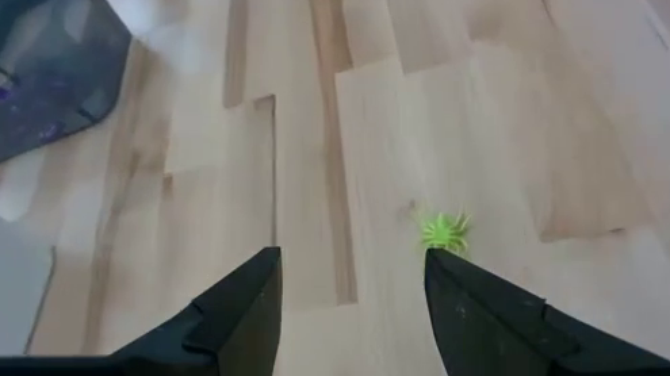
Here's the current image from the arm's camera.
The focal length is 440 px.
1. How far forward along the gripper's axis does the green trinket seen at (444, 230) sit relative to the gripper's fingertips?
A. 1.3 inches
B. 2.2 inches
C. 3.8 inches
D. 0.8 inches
C
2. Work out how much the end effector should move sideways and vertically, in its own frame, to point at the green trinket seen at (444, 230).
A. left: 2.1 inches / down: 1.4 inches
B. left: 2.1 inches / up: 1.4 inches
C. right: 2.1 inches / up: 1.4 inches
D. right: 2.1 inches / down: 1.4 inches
D
